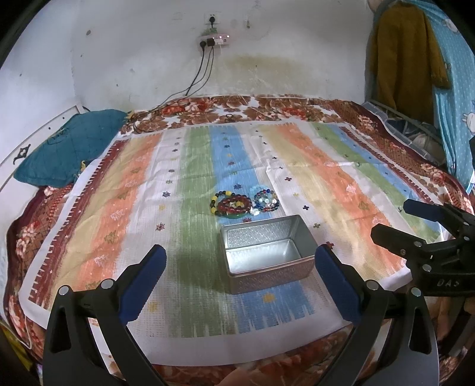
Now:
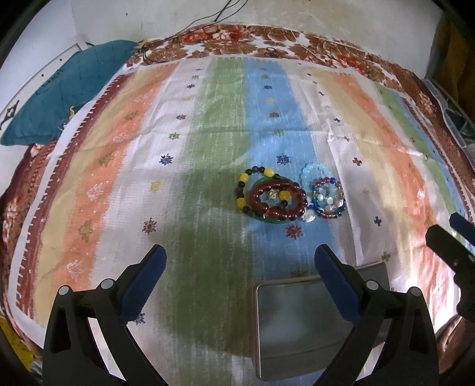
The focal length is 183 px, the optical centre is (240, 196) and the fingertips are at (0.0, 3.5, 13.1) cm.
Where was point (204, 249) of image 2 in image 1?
[194, 233]
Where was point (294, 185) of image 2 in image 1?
[243, 196]
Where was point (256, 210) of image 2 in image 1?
[222, 211]
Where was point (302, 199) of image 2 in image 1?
[248, 203]
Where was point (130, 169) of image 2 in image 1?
[143, 201]
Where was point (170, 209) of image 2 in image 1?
[173, 216]
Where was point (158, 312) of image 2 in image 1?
[167, 268]
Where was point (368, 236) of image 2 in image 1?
[299, 216]
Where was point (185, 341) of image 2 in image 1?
[185, 285]
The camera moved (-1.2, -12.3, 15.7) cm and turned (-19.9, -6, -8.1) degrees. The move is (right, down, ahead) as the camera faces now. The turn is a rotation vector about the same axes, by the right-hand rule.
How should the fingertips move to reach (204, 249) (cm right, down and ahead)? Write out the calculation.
Match in image 1: (194, 233)
Lens distortion: small
Without the rotation = (194, 233) rotated by (19.9, 6, 8.1) degrees = (214, 163)
Parallax in y = 163 - 249 = -86 px
Pixels from centre = 163 - 196 = -33 px
Depth = (focal length * move down - pixels from centre * move ahead) / parallax = (183 * (-12.3) - (-33) * 15.7) / (-86) = (-2250.9 - (-518.1)) / (-86) = -1732.8 / (-86) = 20.1 cm
Right of the camera ~ -4.2 cm
Down from the camera ~ 6.1 cm
From the fingertips = (right, down, depth) - fingertips = (-4.2, 6.1, 20.1) - (0.0, 3.5, 13.1) = (-4.2, 2.6, 7.0) cm
Between the fingers? no
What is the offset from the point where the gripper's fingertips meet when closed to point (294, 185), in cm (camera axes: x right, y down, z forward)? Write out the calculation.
Match in image 1: (243, 196)
Lens distortion: small
Without the rotation = (243, 196) rotated by (19.9, 6, 8.1) degrees = (268, 132)
Parallax in y = 132 - 185 = -53 px
Pixels from centre = 132 - 196 = -64 px
Depth = (focal length * move down - pixels from centre * move ahead) / parallax = (183 * (-12.3) - (-64) * 15.7) / (-53) = (-2250.9 - (-1004.8)) / (-53) = -1246.1 / (-53) = 23.5 cm
Right of the camera ~ 7.2 cm
Down from the camera ~ -1.4 cm
From the fingertips = (right, down, depth) - fingertips = (7.2, -1.4, 23.5) - (0.0, 3.5, 13.1) = (7.2, -4.9, 10.4) cm
Between the fingers? no
